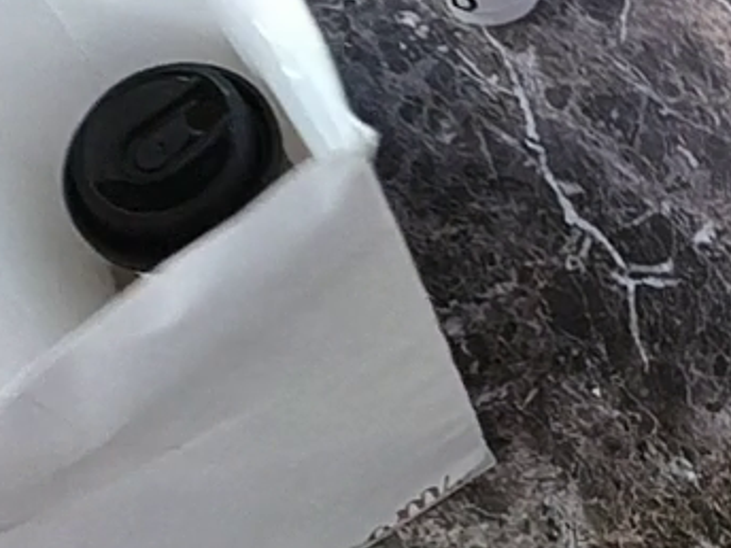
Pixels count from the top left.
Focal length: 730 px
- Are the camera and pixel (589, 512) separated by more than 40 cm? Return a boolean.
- false
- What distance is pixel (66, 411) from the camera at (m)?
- 0.092 m
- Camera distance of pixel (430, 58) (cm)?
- 42.2 cm
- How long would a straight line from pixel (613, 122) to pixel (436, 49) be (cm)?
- 11.6 cm
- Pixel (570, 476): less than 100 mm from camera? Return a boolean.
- false
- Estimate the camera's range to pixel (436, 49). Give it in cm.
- 42.3 cm
